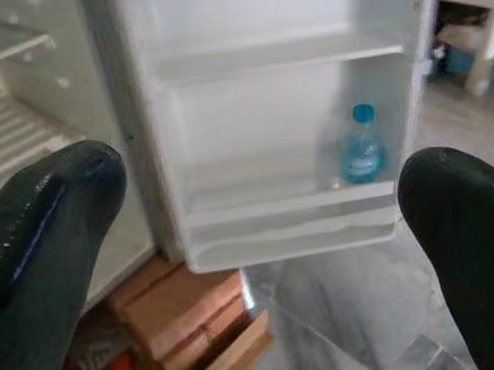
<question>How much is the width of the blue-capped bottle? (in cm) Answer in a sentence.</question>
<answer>It's about 5.6 centimeters across.</answer>
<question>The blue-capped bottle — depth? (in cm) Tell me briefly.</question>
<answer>68.4 centimeters.</answer>
